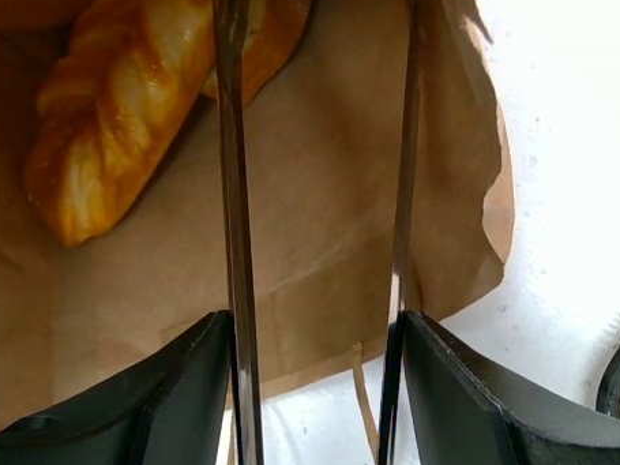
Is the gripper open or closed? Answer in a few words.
It is open.
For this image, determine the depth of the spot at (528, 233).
About 0.220 metres.
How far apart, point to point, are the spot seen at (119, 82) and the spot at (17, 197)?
About 0.080 metres.
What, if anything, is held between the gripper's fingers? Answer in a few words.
Nothing is held.
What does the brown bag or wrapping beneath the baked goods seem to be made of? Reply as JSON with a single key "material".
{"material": "paper"}
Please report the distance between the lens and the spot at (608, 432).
About 0.070 metres.
